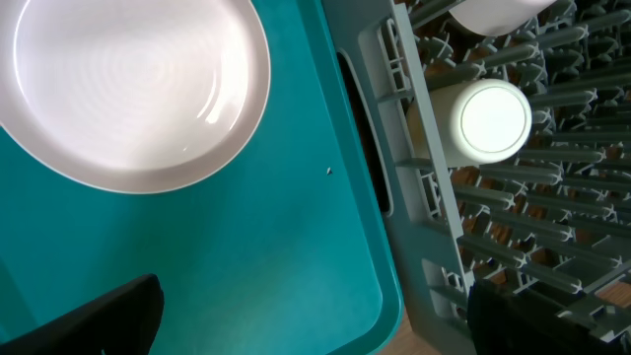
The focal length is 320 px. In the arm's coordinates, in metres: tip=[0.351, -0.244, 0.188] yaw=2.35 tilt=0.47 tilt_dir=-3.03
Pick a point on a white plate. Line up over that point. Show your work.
White plate: at (134, 75)
Spot straight below the gripper: (248, 197)
Offset right in the image ~ -0.084 m
Offset up in the image ~ 0.097 m
Image right, in the arm's axes = (cos(yaw), sin(yaw)) = (cos(2.35), sin(2.35)) = (-0.703, 0.711)
Image up, in the arm's axes = (-sin(yaw), cos(yaw)) = (-0.711, -0.703)
Move = offset right * image right + offset up * image up = -0.084 * (-0.703, 0.711) + 0.097 * (-0.711, -0.703) = (-0.010, -0.128) m
New position = tip + move = (0.351, -0.244) + (-0.010, -0.128) = (0.341, -0.372) m
Length of the move = sqrt((-0.010)**2 + (-0.128)**2) = 0.128 m
Already lined up (within 0.02 m)? 0.128 >= 0.02, so no
